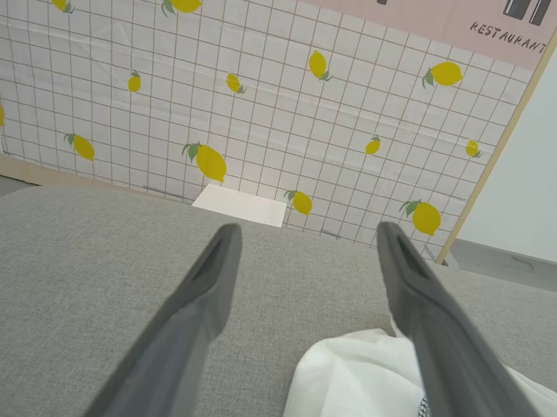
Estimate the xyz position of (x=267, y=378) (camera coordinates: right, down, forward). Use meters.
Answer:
(-0.008, 0.113, 0.226)

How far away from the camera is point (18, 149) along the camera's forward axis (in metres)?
0.952

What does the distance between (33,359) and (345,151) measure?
0.753m

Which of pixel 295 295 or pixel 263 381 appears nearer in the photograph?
pixel 263 381

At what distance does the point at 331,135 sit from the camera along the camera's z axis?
32.90 inches

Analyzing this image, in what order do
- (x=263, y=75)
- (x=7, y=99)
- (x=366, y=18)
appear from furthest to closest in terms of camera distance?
1. (x=7, y=99)
2. (x=263, y=75)
3. (x=366, y=18)

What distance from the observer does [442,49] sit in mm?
722

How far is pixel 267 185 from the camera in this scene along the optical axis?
0.917 meters

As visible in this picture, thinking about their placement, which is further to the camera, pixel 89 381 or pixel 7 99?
pixel 7 99

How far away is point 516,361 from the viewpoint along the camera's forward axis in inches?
11.16

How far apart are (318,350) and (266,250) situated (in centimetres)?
14.2

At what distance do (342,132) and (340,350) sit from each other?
0.664 meters

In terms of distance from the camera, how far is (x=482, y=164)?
32.39 inches

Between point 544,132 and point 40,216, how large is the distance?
1.203 m

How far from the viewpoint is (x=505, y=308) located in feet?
1.177

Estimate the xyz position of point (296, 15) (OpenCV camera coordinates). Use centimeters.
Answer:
(3.7, -41.5, 72.4)

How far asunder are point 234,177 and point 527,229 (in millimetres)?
982

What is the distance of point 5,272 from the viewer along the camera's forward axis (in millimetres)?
273

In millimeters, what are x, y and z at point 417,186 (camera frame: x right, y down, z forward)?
(359, -59, 870)

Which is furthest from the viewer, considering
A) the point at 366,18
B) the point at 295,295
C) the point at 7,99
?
the point at 7,99

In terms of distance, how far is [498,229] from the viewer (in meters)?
1.107

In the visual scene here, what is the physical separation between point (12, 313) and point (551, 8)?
99.6 centimetres

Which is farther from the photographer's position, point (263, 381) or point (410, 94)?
point (410, 94)
